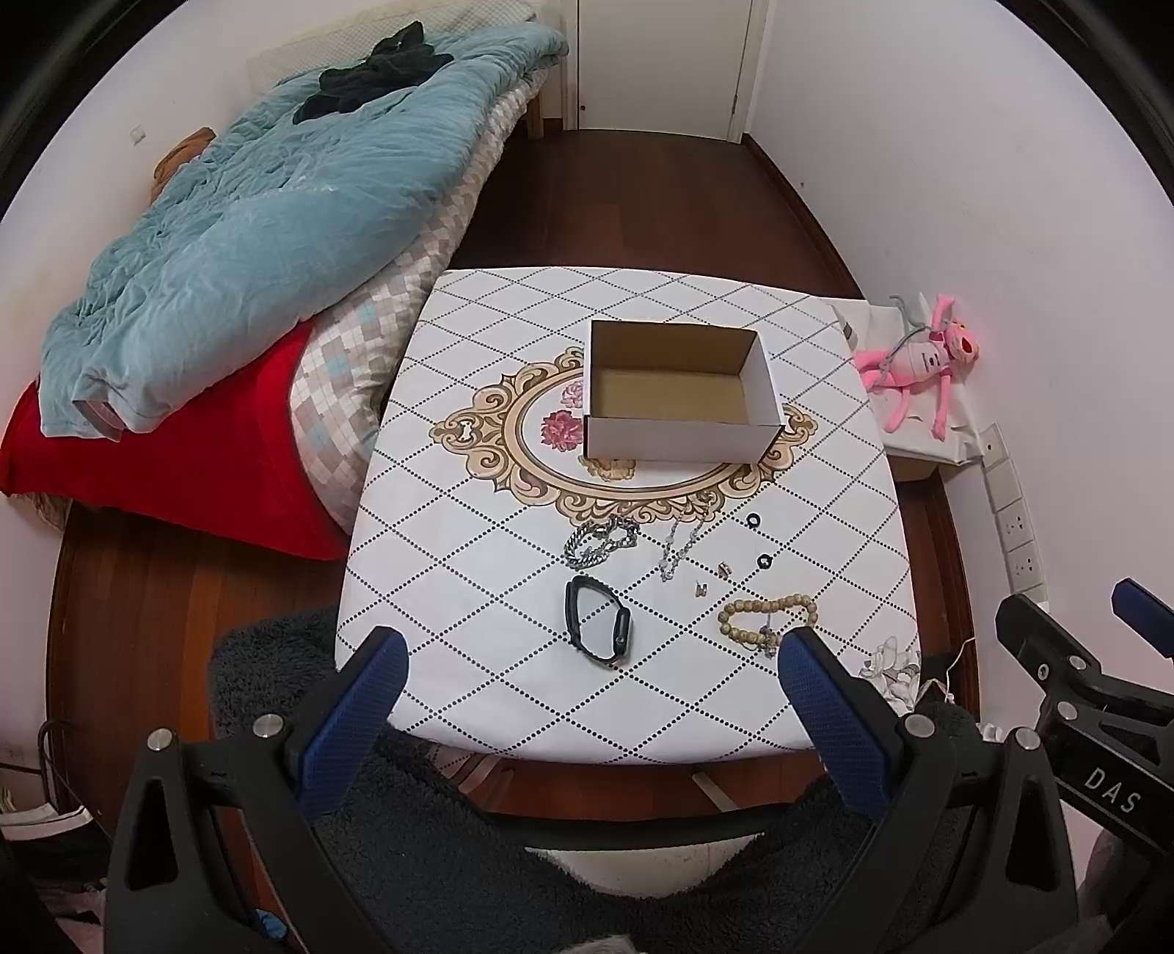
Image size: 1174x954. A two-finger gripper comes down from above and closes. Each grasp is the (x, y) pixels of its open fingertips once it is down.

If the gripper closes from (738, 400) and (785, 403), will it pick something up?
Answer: Yes

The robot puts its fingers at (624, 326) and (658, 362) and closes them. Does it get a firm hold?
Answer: Yes

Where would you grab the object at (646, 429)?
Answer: [[736, 382], [781, 389]]

